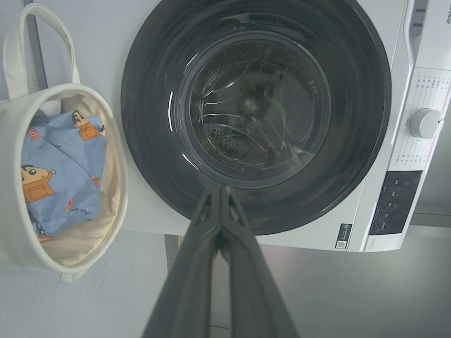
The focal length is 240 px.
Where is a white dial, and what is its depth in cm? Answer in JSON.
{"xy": [424, 123], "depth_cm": 44.4}
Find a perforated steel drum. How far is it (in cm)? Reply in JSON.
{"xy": [256, 114], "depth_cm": 49.3}
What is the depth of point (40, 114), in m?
0.330
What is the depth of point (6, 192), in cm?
27.4
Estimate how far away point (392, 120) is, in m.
0.444
